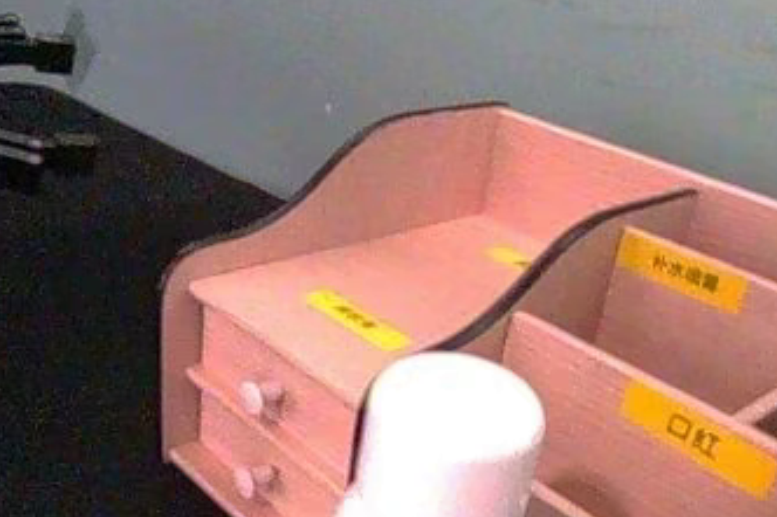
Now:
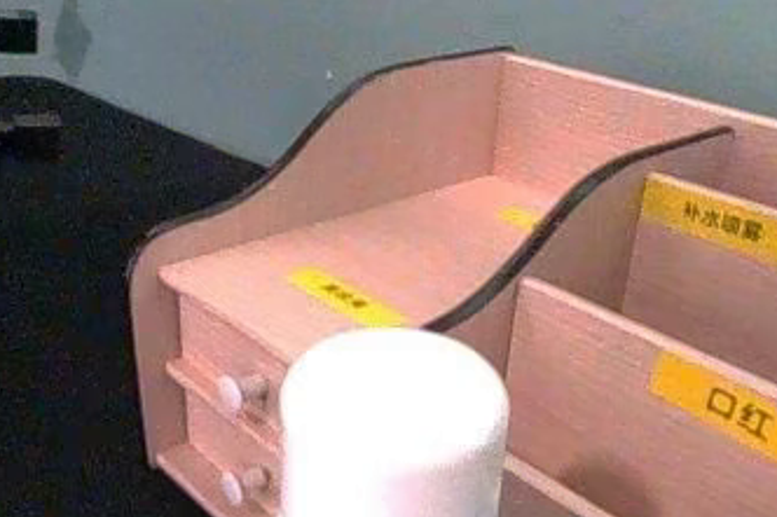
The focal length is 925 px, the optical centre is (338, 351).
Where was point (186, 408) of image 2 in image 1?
[200, 409]
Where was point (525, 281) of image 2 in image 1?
[517, 314]
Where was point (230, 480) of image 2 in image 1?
[243, 475]
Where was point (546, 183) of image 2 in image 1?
[532, 227]
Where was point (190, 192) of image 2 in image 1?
[190, 209]
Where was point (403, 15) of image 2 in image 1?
[403, 60]
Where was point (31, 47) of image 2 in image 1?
[66, 69]
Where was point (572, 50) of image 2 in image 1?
[556, 106]
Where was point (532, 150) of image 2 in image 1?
[519, 196]
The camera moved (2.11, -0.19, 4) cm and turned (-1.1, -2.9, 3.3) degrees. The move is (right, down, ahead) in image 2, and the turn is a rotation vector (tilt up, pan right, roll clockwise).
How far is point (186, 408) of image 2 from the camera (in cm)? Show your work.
Match in image 1: (200, 409)
Lens distortion: small
Corrected for the turn = (200, 409) rotated by (1.1, 2.9, -3.3) degrees = (251, 397)
Parallax in x = 251 - 186 = 65 px
Pixels from centre = 251 - 338 = -87 px
Depth = (focal length · move right - pixels from centre · move ahead) / parallax = (925 · 2.11 - (-87) · 4) / 65 = (1951.75 - (-348)) / 65 = 2299.75 / 65 = 35.4 cm
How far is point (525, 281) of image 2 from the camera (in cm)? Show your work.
Match in image 1: (517, 314)
Lens distortion: small
Corrected for the turn = (517, 314) rotated by (1.1, 2.9, -3.3) degrees = (563, 284)
Parallax in x = 563 - 525 = 38 px
Pixels from centre = 563 - 338 = 225 px
Depth = (focal length · move right - pixels from centre · move ahead) / parallax = (925 · 2.11 - 225 · 4) / 38 = (1951.75 - 900) / 38 = 1051.75 / 38 = 27.7 cm
